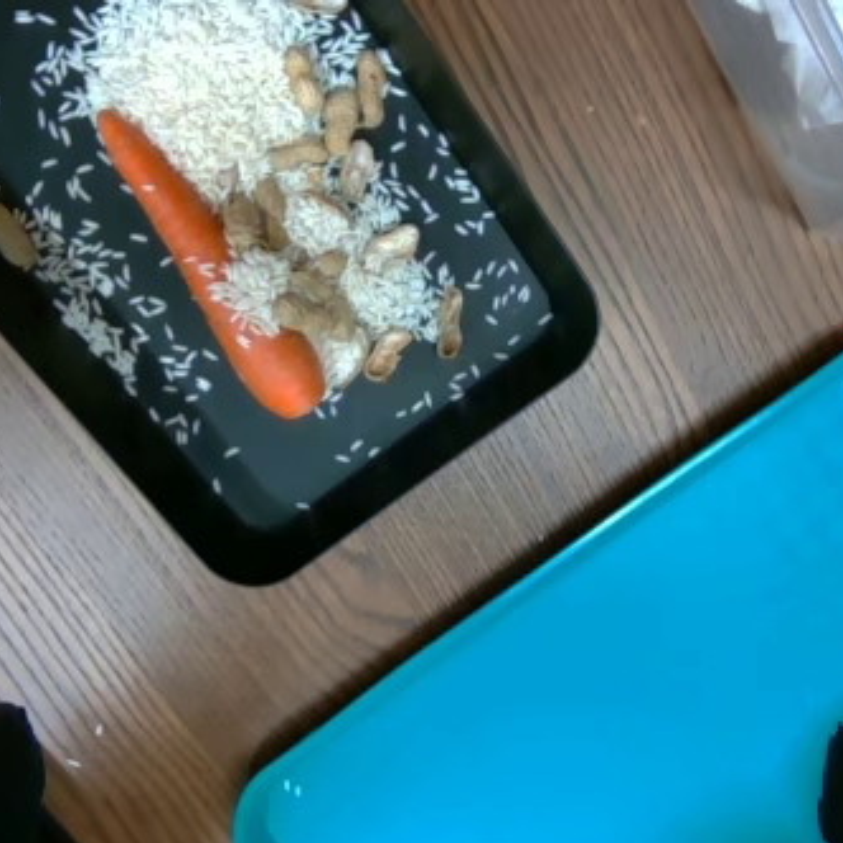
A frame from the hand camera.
**Approach-axis distance from fingertips to the black tray at (265, 483), please. Round it.**
10 inches

**In 3D, how far are the fingertips from the carrot at (275, 364)? Round it.**
10 inches

**The teal tray at (841, 580) — how far ahead of the fingertips along the approach axis? Round it.**
10 inches

**Relative to the gripper, how far over to the left or right is the teal tray at (841, 580)? Round it.**
Right by 8 inches

